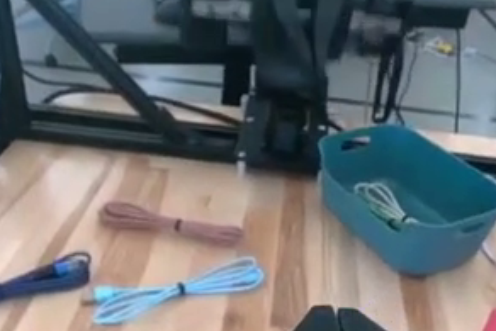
Measured across, the teal bin comes to 21.2 cm.
The distance from the camera to the teal bin is 70.2 cm.
